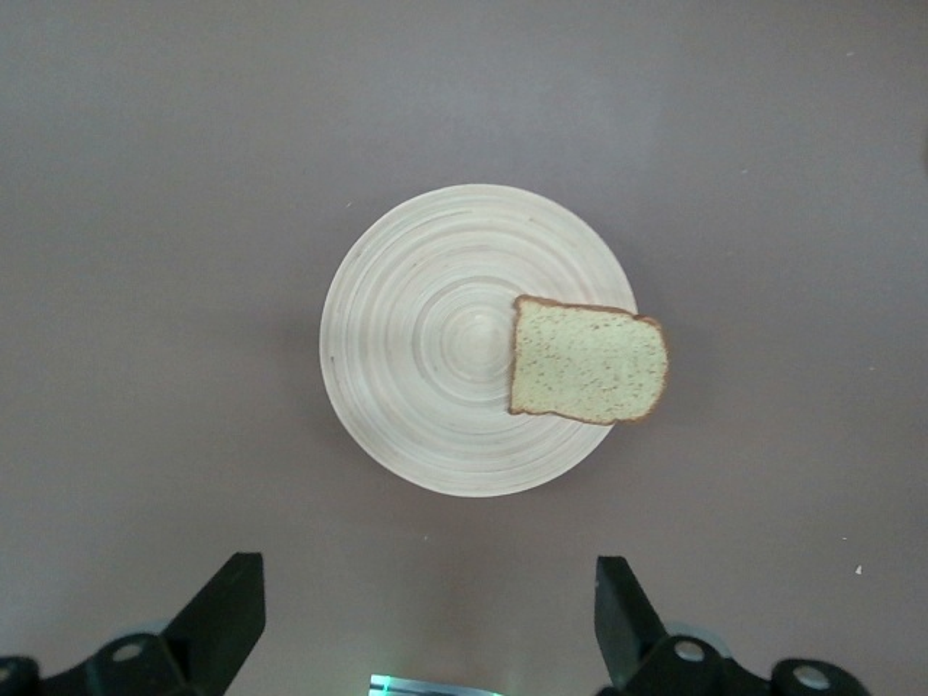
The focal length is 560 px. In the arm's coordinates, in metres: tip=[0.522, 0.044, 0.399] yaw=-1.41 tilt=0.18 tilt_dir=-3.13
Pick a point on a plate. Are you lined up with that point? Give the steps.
Plate: at (421, 348)
Going straight down, the gripper lands at: (468, 310)
Offset right in the picture ≈ -0.047 m
Offset up in the picture ≈ -0.037 m
Picture right, in the arm's axes = (cos(yaw), sin(yaw)) = (cos(-1.41), sin(-1.41)) = (0.160, -0.987)
Picture up, in the arm's axes = (-sin(yaw), cos(yaw)) = (0.987, 0.160)
Move = offset right × picture right + offset up × picture up = -0.047 × (0.160, -0.987) + (-0.037) × (0.987, 0.160) = (-0.044, 0.040) m
New position = tip + move = (0.522, 0.044) + (-0.044, 0.040) = (0.478, 0.084) m
Distance to move = √((-0.044)² + 0.040²) = 0.059 m
Lined up (within 0.02 m)? 0.059 ≥ 0.02, so no
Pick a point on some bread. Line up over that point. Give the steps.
Bread: at (587, 364)
Going straight down, the gripper lands at: (468, 310)
Offset right in the picture ≈ 0.110 m
Offset up in the picture ≈ -0.045 m
Picture right, in the arm's axes = (cos(yaw), sin(yaw)) = (cos(-1.41), sin(-1.41)) = (0.160, -0.987)
Picture up, in the arm's axes = (-sin(yaw), cos(yaw)) = (0.987, 0.160)
Move = offset right × picture right + offset up × picture up = 0.110 × (0.160, -0.987) + (-0.045) × (0.987, 0.160) = (-0.027, -0.116) m
New position = tip + move = (0.522, 0.044) + (-0.027, -0.116) = (0.495, -0.072) m
Distance to move = √((-0.027)² + (-0.116)²) = 0.119 m
Lined up to begin with (within 0.02 m)? 0.119 ≥ 0.02, so no
